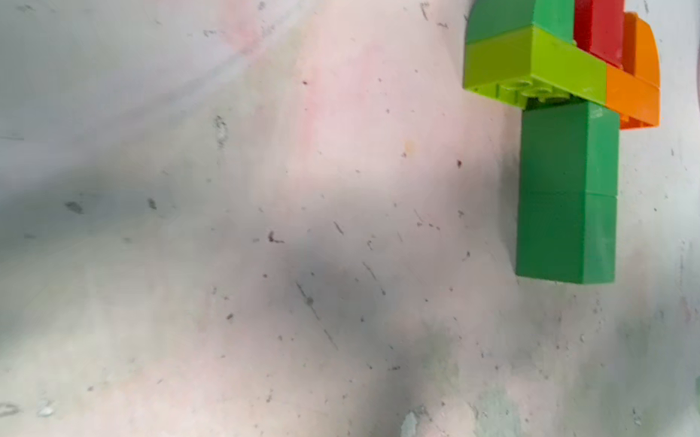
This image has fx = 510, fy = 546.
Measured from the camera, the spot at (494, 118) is 9.7 inches away.
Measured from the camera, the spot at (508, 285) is 10.2 inches away.
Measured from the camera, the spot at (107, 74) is 5.0 inches away.
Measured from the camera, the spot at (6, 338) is 4.5 inches away.
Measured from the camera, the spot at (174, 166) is 5.6 inches away.
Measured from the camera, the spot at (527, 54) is 8.2 inches away.
